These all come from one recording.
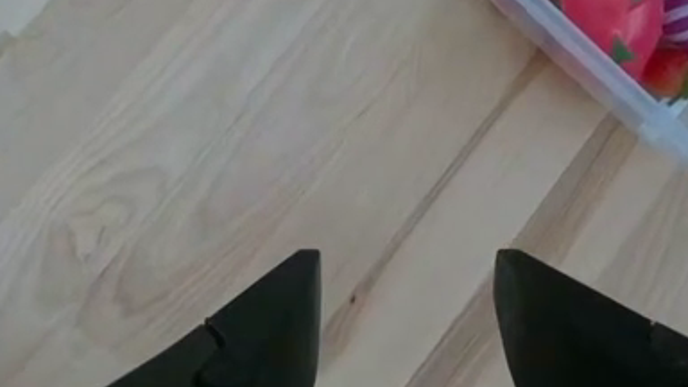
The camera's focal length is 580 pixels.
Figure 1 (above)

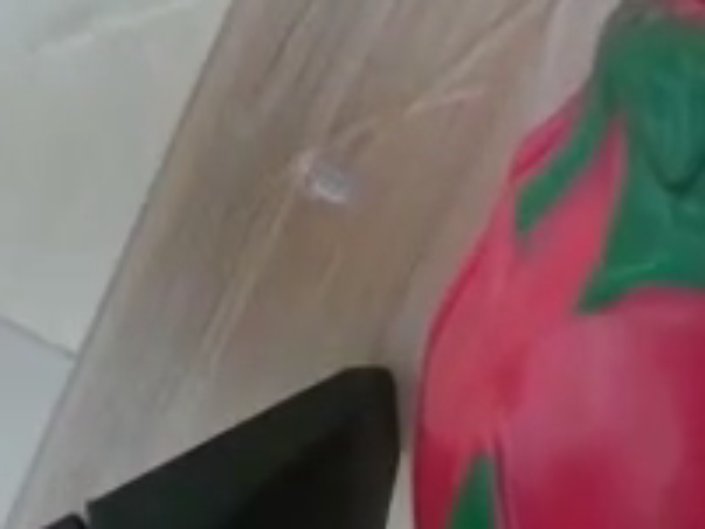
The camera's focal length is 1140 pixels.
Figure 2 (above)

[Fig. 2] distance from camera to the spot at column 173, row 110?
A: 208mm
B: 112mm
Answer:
B
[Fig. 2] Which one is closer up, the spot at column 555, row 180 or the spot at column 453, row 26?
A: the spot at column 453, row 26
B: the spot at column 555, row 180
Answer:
B
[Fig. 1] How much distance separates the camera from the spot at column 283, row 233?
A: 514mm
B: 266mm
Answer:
B
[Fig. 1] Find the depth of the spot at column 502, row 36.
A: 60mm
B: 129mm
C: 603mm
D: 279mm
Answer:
D
